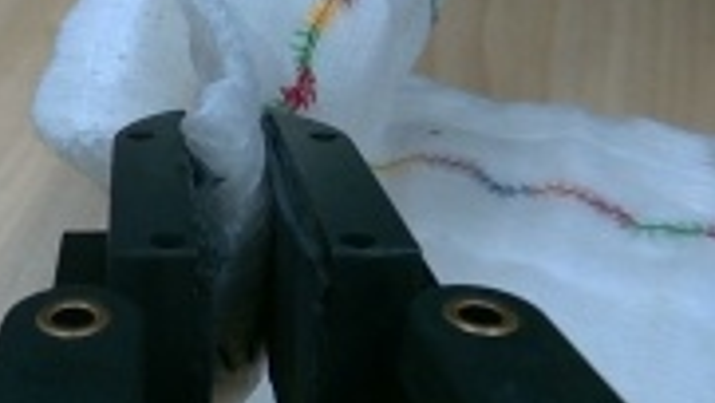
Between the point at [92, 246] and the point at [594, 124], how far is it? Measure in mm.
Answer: about 177 mm
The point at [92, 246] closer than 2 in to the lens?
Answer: no
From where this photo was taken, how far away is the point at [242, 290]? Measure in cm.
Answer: about 10.0 cm
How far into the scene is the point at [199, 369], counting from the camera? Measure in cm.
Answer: about 8.0 cm
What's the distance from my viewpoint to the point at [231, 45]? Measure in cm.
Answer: about 10.7 cm
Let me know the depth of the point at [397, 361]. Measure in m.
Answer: about 0.083 m
